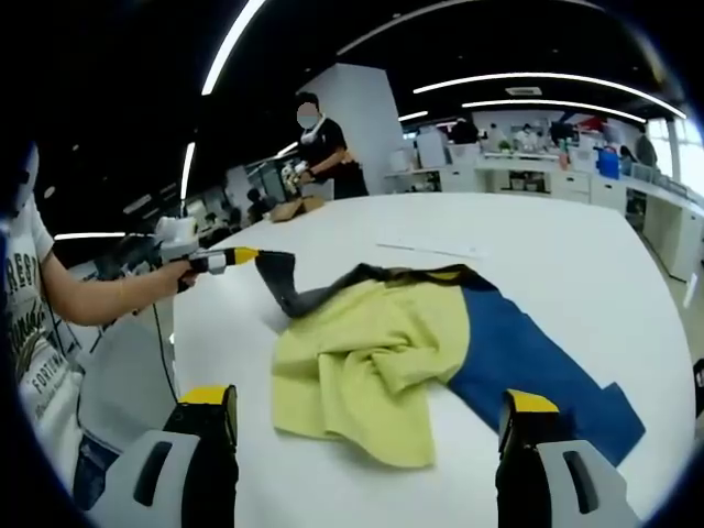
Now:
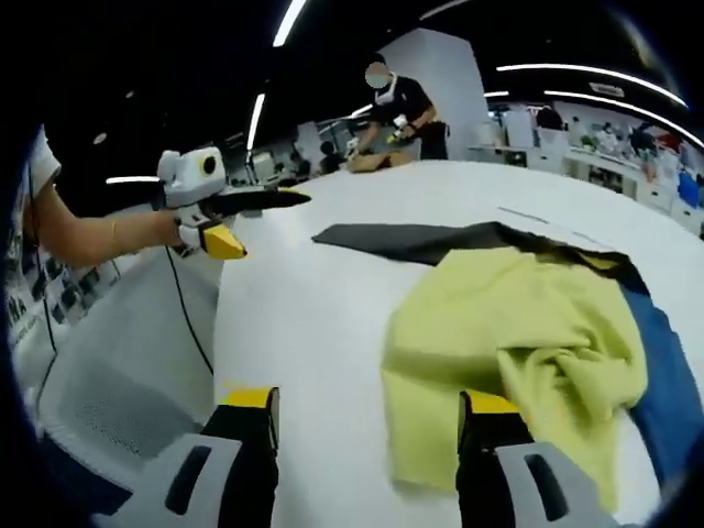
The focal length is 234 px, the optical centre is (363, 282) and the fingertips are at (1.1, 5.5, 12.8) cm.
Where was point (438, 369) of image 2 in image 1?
[297, 370]
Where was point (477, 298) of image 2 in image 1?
[332, 323]
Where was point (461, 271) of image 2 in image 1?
[331, 304]
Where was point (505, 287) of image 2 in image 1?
[354, 312]
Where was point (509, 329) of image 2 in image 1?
[337, 340]
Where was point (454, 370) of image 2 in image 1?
[306, 369]
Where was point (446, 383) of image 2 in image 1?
[303, 378]
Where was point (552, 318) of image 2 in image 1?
[378, 327]
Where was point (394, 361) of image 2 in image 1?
[276, 368]
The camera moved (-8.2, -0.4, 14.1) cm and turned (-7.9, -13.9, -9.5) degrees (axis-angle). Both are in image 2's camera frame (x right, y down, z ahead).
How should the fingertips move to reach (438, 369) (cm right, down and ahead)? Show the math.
Match in image 1: (297, 370)
Lens distortion: too large to triangulate
Depth ≈ 16.0 cm
Right of the camera ≈ 5.6 cm
Down from the camera ≈ 6.5 cm
Offset = (right, down, depth) − fingertips = (5.6, 6.5, 16.0) − (1.1, 5.5, 12.8) = (4.5, 1.0, 3.2) cm
Is that point where the fingertips would close? no
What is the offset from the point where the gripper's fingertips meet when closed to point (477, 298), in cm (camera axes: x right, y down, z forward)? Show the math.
Match in image 1: (332, 323)
Lens distortion: too large to triangulate
Depth ≈ 20.8 cm
Right of the camera ≈ 11.1 cm
Down from the camera ≈ 1.6 cm
Offset = (right, down, depth) − fingertips = (11.1, 1.6, 20.8) − (1.1, 5.5, 12.8) = (10.0, -3.9, 8.0) cm
Is that point where the fingertips would close? no
